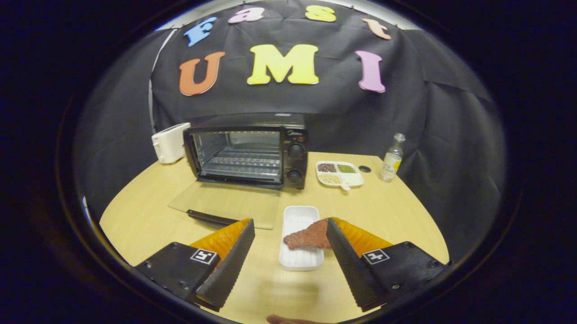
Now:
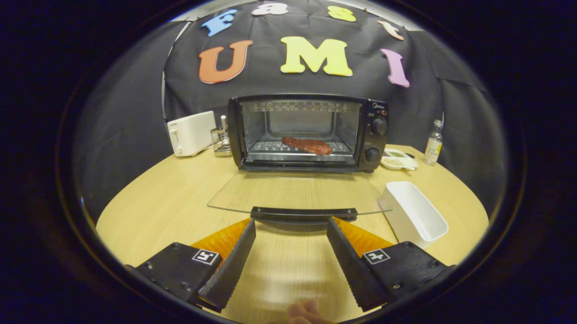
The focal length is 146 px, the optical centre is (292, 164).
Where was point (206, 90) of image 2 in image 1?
[186, 101]
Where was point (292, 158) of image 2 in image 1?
[233, 174]
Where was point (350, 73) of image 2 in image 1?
[315, 80]
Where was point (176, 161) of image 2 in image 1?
[161, 167]
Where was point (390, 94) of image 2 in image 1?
[360, 101]
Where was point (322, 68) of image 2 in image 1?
[287, 78]
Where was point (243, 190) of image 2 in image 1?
[195, 196]
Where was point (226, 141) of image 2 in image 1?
hidden
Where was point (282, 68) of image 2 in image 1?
[248, 80]
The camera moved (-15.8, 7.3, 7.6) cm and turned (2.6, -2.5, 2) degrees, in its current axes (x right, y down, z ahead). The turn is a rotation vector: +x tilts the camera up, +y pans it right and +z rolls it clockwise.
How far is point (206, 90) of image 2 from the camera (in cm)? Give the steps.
In image 1: (186, 101)
Lens distortion: too large to triangulate
Depth ≈ 55.1 cm
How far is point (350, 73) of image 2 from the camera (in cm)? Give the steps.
In image 1: (315, 80)
Lens distortion: too large to triangulate
Depth ≈ 53.5 cm
